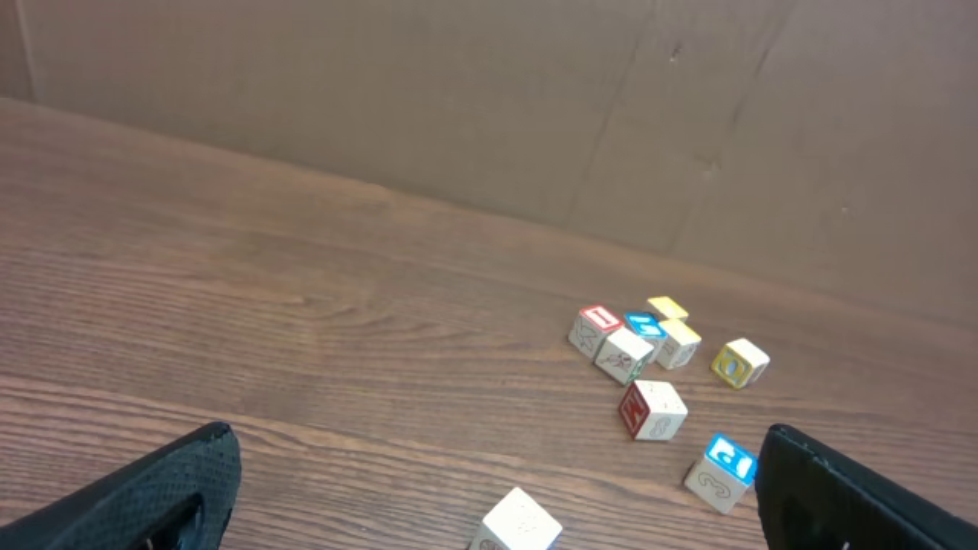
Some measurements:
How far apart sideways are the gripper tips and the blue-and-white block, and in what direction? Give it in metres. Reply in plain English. It comes to 0.150 metres right.
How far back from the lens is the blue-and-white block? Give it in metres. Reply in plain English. Looks like 0.312 metres.
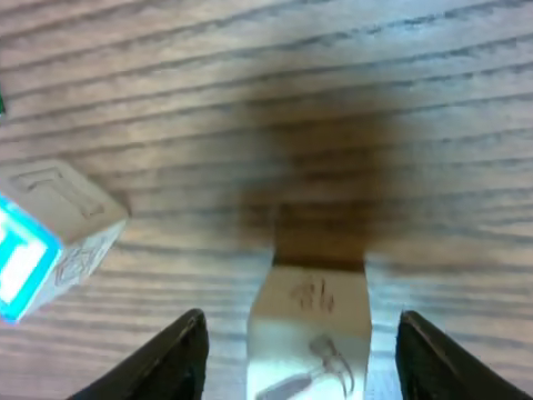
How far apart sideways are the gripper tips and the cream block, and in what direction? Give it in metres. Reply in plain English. It comes to 0.003 metres right.
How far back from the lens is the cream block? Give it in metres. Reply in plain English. Looks like 0.085 metres.
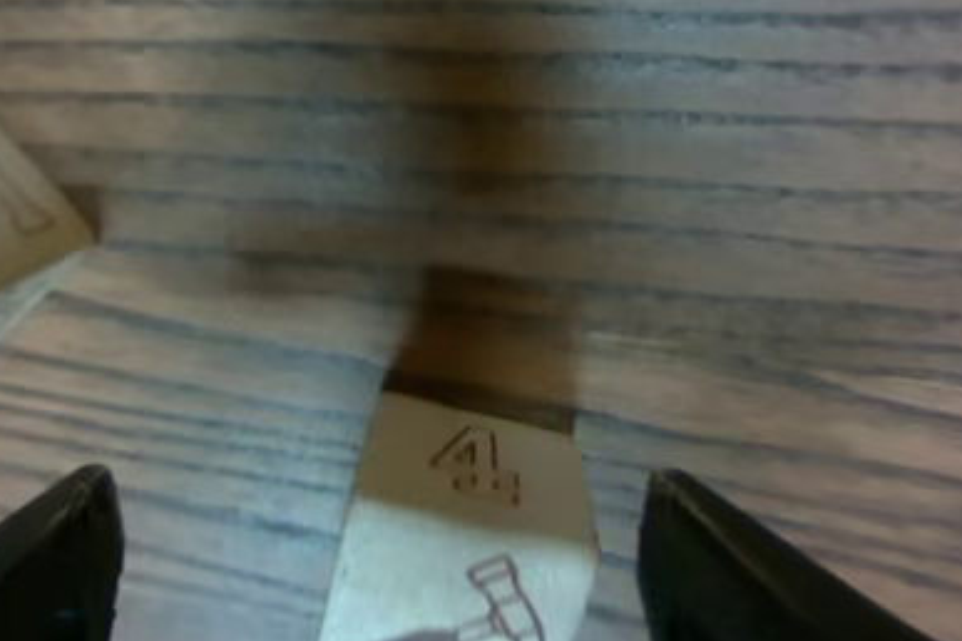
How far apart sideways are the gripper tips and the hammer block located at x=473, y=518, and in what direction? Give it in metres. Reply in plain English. It comes to 0.012 metres right.
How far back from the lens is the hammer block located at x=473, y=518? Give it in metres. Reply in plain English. Looks like 0.093 metres.
